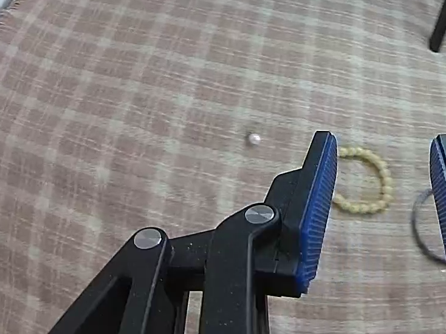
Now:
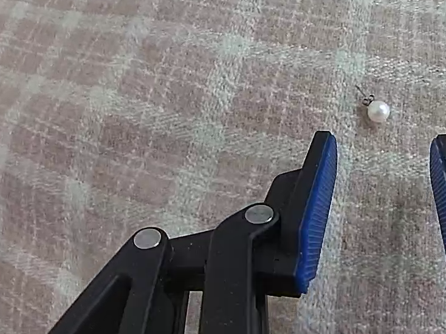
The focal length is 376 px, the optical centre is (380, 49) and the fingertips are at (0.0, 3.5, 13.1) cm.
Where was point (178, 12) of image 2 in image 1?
[153, 79]
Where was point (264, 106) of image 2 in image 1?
[199, 133]
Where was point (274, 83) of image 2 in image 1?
[204, 121]
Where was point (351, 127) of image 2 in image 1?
[242, 146]
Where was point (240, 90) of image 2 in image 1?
[187, 124]
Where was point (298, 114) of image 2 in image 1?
[216, 137]
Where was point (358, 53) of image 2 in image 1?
[247, 108]
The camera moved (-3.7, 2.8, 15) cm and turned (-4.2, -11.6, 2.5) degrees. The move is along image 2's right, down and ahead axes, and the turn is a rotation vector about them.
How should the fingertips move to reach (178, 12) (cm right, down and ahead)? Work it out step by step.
In image 1: (153, 79)
Lens distortion: too large to triangulate
Estimated depth ≈ 15.6 cm
Right of the camera ≈ -9.4 cm
Down from the camera ≈ -1.7 cm
From the fingertips = (right, down, depth) - fingertips = (-9.4, -1.7, 15.6) - (0.0, 3.5, 13.1) = (-9.4, -5.2, 2.5) cm
Between the fingers? no
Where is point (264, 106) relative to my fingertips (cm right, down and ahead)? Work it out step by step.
In image 1: (199, 133)
Lens distortion: too large to triangulate
Estimated depth ≈ 13.9 cm
Right of the camera ≈ -4.5 cm
Down from the camera ≈ 2.2 cm
From the fingertips = (right, down, depth) - fingertips = (-4.5, 2.2, 13.9) - (0.0, 3.5, 13.1) = (-4.5, -1.3, 0.8) cm
Between the fingers? maybe
